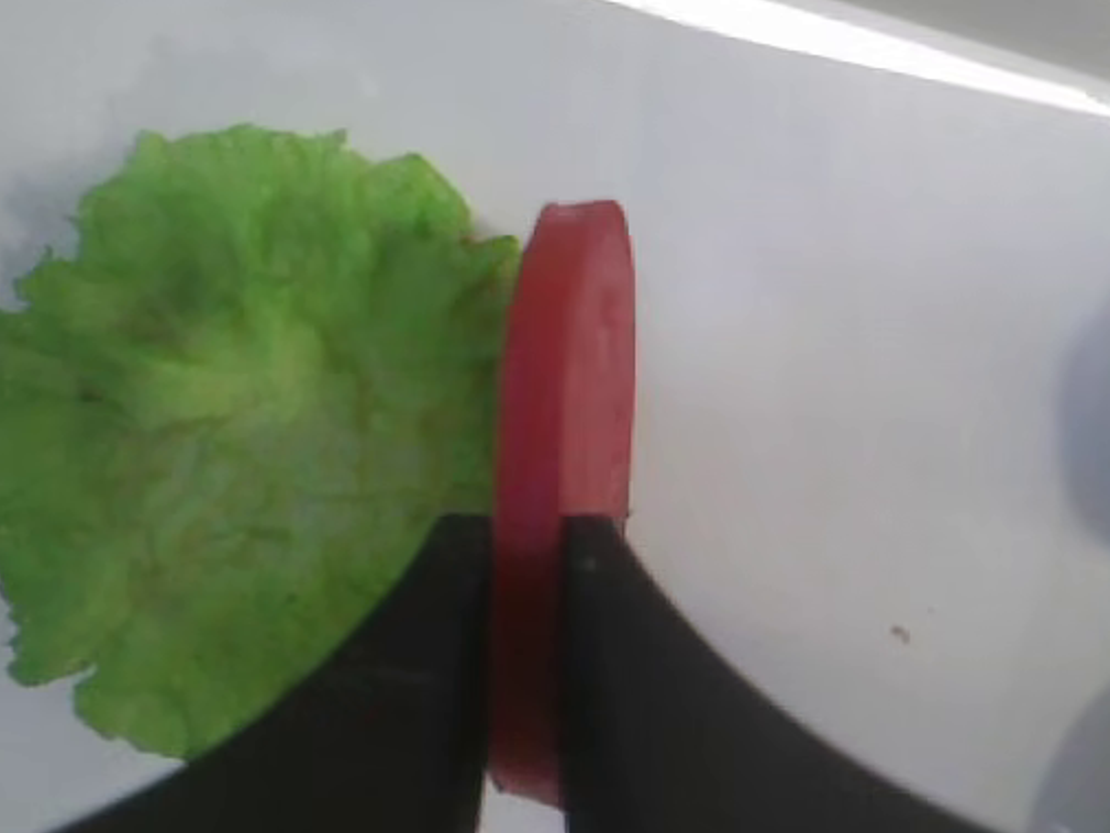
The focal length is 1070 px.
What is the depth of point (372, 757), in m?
0.069
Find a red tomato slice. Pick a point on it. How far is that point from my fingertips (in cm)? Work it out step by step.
Where the fingertips would meet: pixel (524, 597), depth ≈ 12.2 cm
Red tomato slice: pixel (561, 434), depth ≈ 11.3 cm
Ahead = object depth - fingertip depth = 11.3 - 12.2 = -0.9 cm
Right of the fingertips ≈ 0.4 cm
Down from the fingertips ≈ -1.9 cm
Distance = sqrt(ahead^2 + right^2 + down^2) = sqrt((-0.9)^2 + 0.4^2 + (-1.9)^2) = 2.1 cm
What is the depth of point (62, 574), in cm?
22.4
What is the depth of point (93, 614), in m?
0.224
